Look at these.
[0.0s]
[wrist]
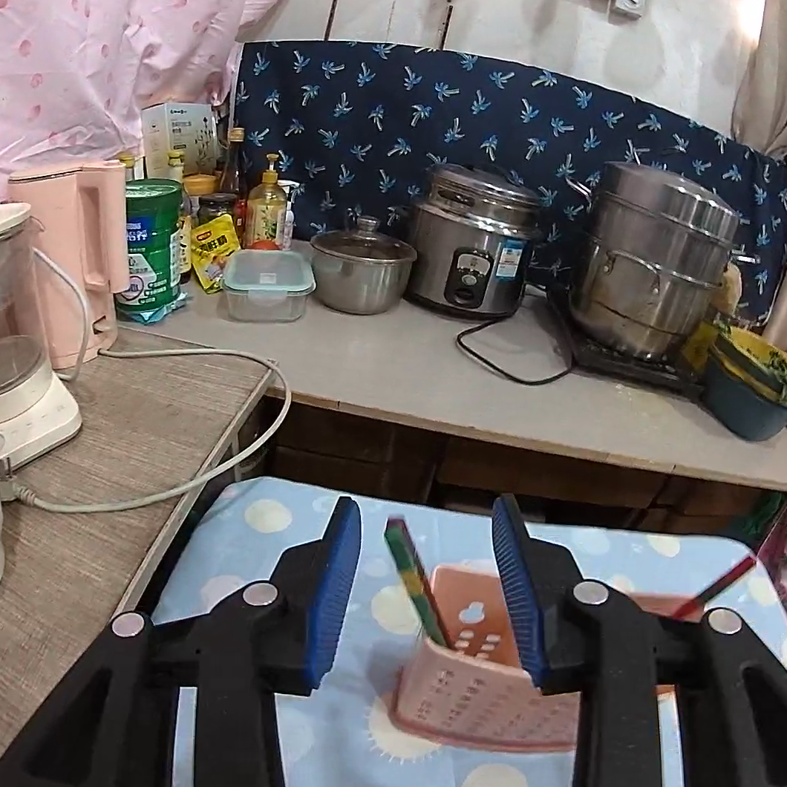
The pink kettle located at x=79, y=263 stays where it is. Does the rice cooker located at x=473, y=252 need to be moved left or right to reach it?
left
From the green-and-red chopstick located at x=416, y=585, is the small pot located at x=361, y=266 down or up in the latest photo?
up
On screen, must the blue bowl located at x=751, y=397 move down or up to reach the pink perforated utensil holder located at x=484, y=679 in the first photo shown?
down
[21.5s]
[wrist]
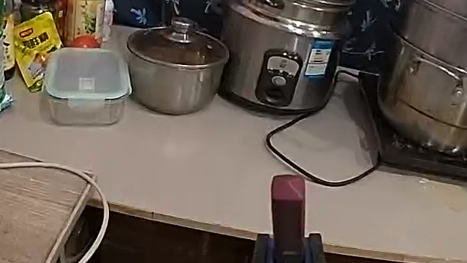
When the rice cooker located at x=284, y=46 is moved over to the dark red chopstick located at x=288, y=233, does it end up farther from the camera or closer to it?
closer
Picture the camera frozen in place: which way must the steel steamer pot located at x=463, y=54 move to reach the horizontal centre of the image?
left
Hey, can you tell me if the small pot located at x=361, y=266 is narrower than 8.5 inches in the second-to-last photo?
yes
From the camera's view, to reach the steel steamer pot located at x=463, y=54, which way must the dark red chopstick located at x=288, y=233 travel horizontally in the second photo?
right
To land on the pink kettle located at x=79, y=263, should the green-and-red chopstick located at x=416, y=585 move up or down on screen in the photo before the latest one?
up
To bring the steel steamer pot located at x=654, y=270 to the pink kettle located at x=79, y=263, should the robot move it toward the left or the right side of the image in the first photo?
left
